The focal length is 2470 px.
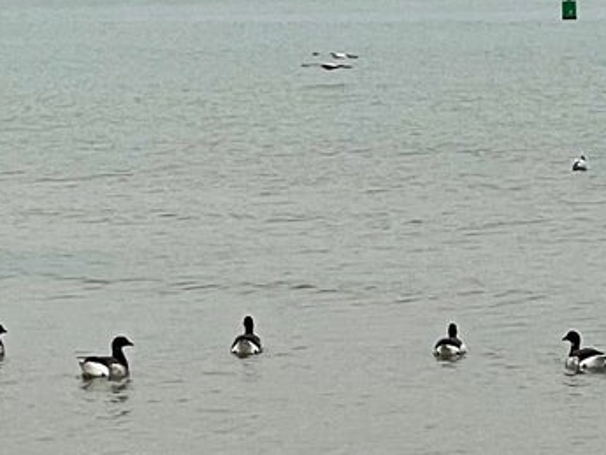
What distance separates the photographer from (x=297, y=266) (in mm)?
36671

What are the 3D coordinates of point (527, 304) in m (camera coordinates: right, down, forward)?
(2.98, 1.02, 32.62)

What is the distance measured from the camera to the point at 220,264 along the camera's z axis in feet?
122

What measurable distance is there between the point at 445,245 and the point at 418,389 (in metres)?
12.3

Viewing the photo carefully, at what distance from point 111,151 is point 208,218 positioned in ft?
53.3

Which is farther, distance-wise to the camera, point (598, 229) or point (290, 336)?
point (598, 229)

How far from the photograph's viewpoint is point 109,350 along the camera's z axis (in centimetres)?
2929

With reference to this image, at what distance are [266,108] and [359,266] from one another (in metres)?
40.2

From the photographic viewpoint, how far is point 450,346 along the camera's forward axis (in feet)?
93.7

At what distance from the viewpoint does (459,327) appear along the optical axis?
30.8m

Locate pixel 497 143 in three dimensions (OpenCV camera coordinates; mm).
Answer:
(4797, -2075, 60645)

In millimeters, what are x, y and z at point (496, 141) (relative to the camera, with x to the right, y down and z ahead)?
(4805, -2141, 61302)

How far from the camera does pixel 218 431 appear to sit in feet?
81.5

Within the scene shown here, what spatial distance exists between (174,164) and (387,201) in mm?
10111

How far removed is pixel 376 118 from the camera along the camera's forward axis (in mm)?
70782

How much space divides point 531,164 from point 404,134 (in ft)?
33.8

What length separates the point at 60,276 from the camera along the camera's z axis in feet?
118

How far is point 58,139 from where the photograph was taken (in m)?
64.6

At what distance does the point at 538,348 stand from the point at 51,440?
23.2ft

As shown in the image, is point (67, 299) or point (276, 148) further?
point (276, 148)

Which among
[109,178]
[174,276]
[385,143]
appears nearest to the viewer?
[174,276]

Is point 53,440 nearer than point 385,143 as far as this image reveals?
Yes

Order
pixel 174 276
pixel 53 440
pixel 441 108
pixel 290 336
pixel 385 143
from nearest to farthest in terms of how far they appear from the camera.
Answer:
pixel 53 440, pixel 290 336, pixel 174 276, pixel 385 143, pixel 441 108
